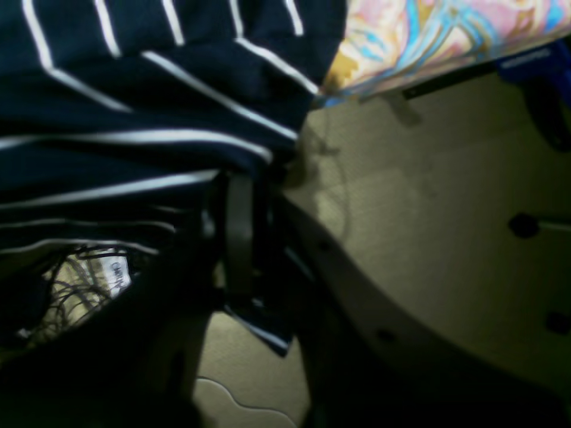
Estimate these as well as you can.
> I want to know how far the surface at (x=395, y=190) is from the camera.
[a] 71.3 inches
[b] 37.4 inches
b
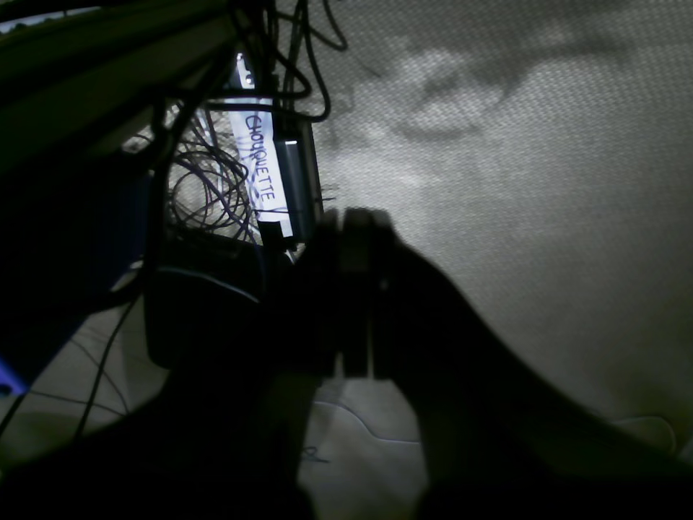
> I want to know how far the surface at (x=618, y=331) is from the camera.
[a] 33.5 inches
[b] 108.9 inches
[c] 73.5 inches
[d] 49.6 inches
a
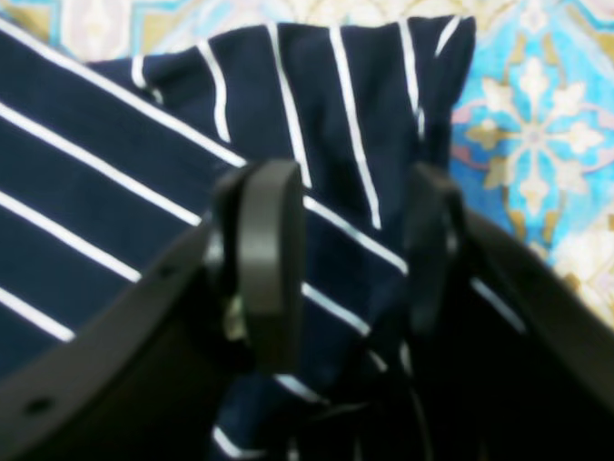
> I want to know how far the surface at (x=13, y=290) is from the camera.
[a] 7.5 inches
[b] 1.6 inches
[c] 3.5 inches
a
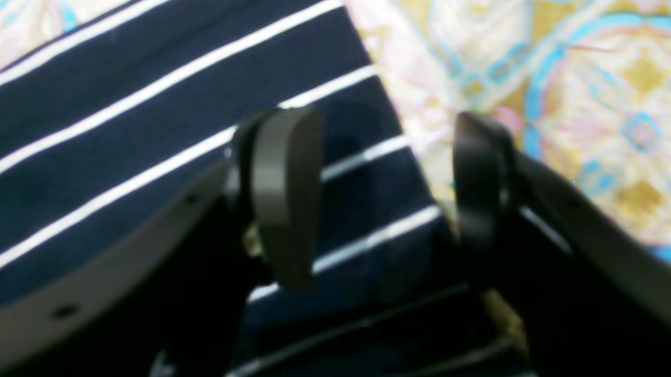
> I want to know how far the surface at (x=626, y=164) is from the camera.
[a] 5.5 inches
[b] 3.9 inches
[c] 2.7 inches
a
